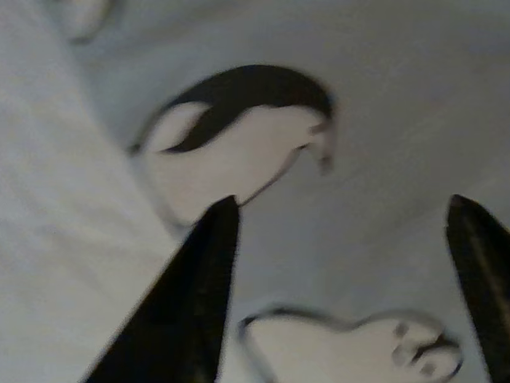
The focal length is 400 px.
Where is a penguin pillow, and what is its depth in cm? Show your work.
Location: (226, 137)
Endpoints: (211, 77), (261, 190)
Apparent size = √((261 − 211)² + (190 − 77)²) = 124 px
Physical size ≈ 5.4 cm
Distance = focal length × physical size / apparent size = 400 × 5.4 / 124 = 17.4 cm
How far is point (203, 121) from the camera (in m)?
0.183
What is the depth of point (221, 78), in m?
0.171
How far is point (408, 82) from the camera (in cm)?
14.8
